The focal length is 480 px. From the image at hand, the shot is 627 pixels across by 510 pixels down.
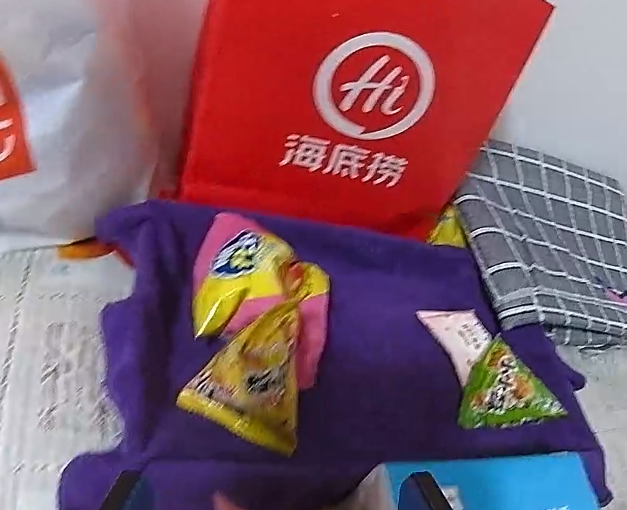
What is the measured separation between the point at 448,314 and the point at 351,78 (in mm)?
204

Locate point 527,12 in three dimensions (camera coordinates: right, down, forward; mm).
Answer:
(157, -187, 297)

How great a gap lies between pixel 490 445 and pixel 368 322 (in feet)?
0.43

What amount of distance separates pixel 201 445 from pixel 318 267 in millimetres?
191

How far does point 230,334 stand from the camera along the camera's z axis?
10.84 inches

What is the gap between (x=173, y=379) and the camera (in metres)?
0.26

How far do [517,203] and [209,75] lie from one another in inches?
13.86

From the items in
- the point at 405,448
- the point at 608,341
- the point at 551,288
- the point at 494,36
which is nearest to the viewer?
the point at 405,448

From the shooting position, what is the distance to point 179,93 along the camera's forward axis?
40.4 centimetres

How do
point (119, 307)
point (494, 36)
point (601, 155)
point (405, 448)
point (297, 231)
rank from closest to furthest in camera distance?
point (119, 307), point (405, 448), point (494, 36), point (297, 231), point (601, 155)

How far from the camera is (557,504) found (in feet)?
0.72

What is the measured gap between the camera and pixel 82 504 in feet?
0.58

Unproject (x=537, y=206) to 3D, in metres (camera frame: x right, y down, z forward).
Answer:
(0.257, -0.067, 0.510)

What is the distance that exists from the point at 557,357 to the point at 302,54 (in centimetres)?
30.6

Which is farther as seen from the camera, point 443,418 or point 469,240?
point 469,240

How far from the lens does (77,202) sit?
0.969ft

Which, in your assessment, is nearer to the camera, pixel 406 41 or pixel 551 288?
pixel 406 41

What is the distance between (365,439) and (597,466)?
195mm

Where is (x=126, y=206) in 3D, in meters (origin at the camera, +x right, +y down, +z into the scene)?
(-0.129, -0.038, 0.319)

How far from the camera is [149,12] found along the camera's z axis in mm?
341

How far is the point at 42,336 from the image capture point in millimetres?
260

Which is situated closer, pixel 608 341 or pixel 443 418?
pixel 443 418

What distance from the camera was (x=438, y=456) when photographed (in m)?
0.29
